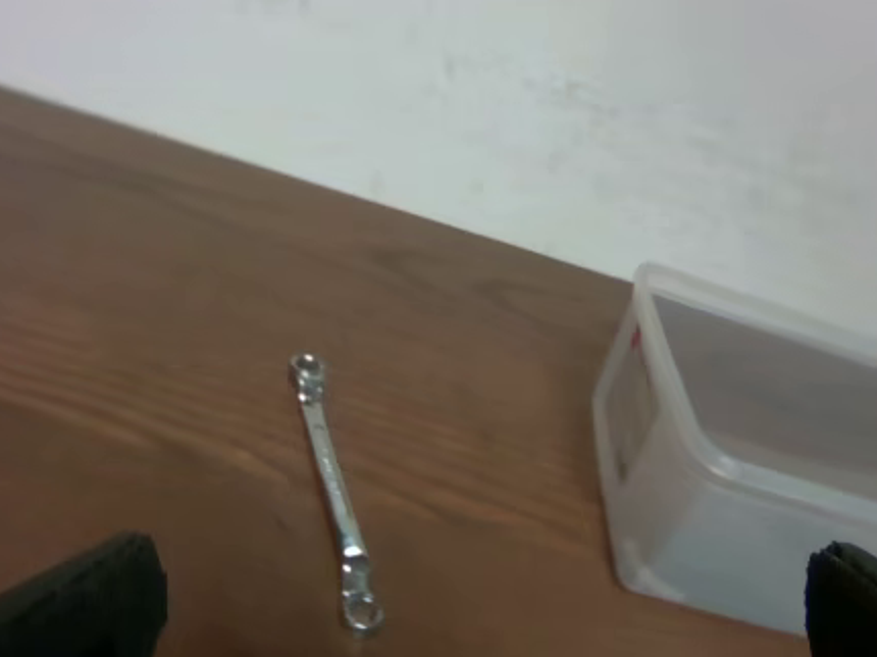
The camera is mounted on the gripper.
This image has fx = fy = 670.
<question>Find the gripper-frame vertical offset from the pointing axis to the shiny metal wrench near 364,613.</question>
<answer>From the hand camera's perspective, the shiny metal wrench near 364,613 is offset from the gripper centerline by 0.144 metres down.</answer>
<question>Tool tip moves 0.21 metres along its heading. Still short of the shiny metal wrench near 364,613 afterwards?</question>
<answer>No</answer>
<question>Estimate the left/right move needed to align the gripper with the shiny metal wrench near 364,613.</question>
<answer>The left-right offset of the shiny metal wrench near 364,613 with respect to the end effector is 0.049 metres left.</answer>
